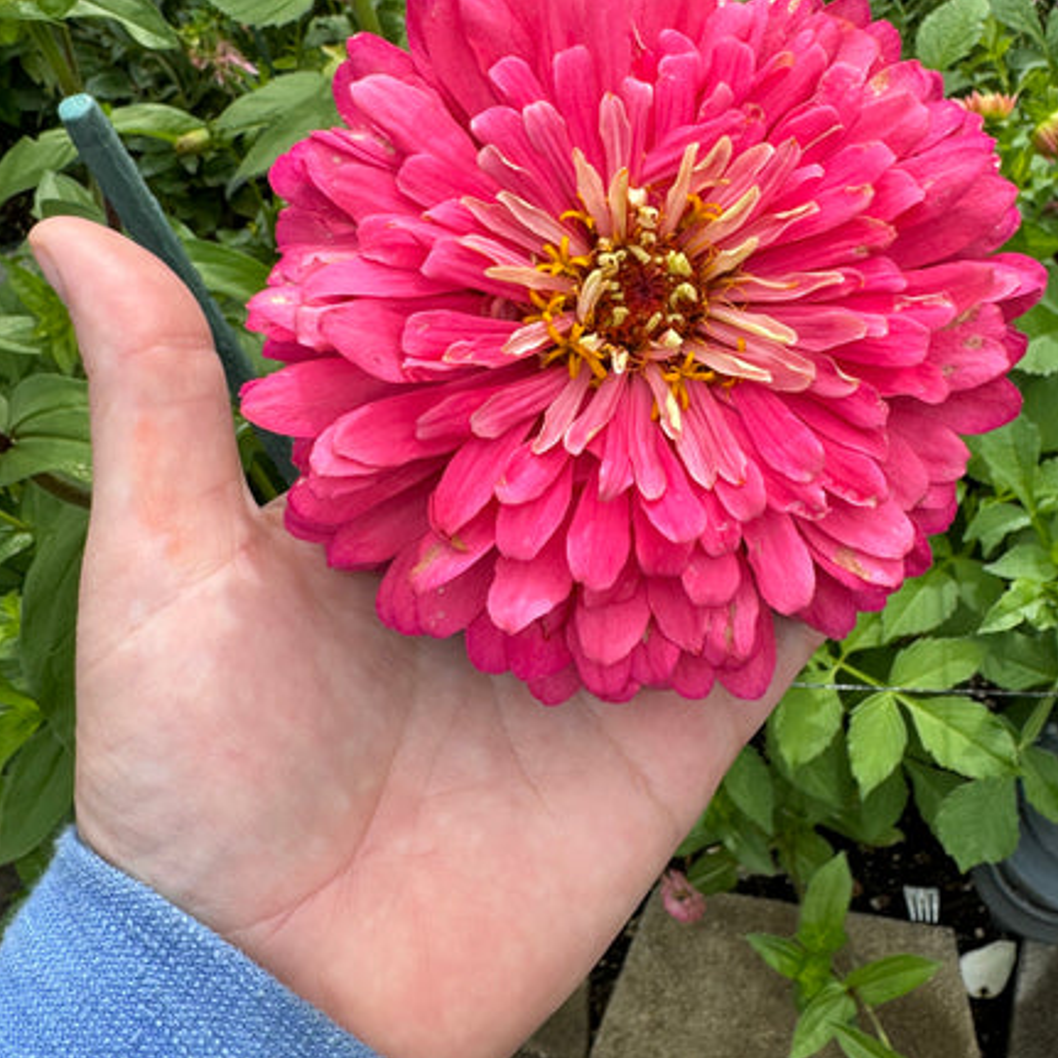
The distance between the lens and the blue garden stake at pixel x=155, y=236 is 21.1 inches.
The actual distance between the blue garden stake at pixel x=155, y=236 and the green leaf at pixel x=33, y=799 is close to 9.6 inches.
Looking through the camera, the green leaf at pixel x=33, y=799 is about 27.1 inches away.
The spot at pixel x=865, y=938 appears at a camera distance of 34.1 inches.
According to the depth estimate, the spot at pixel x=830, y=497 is 19.2 inches from the camera.
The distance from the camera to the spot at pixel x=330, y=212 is 19.4 inches.
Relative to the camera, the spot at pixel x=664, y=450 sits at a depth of 19.4 inches.
